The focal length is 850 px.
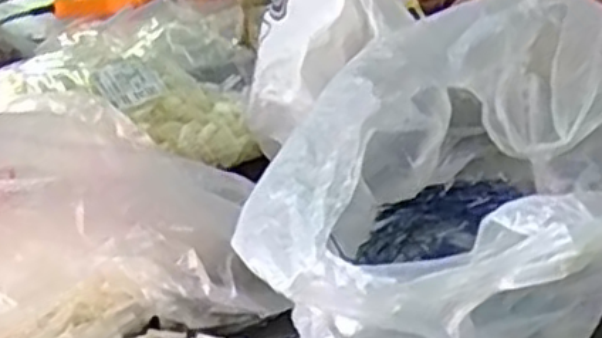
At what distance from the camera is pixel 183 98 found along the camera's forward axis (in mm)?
880

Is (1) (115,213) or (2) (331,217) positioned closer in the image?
(2) (331,217)

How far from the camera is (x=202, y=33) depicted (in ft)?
3.406

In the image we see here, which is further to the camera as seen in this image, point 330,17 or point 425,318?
point 330,17

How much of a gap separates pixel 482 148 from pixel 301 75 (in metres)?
0.176

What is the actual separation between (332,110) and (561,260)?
6.89 inches

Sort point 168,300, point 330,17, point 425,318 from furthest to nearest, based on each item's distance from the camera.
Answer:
point 330,17
point 168,300
point 425,318

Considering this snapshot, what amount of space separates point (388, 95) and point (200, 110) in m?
0.404

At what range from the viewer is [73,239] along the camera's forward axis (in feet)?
1.753

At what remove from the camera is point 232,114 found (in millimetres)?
893

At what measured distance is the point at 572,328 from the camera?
533mm

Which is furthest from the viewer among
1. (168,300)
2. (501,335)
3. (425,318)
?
(168,300)

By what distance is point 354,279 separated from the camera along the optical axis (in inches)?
17.00

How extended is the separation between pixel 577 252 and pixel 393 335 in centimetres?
11.0

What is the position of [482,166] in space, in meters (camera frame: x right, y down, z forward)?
(0.162, -0.001, 0.776)

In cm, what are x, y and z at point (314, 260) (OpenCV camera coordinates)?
(0.7, 4.8, 44.4)

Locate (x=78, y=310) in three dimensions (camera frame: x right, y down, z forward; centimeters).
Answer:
(-15.7, 10.0, 59.3)

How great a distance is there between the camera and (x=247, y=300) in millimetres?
569

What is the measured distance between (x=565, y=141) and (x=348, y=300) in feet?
0.863

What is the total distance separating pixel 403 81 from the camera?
538 mm

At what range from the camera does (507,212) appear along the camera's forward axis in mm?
461

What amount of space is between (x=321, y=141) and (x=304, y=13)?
294mm
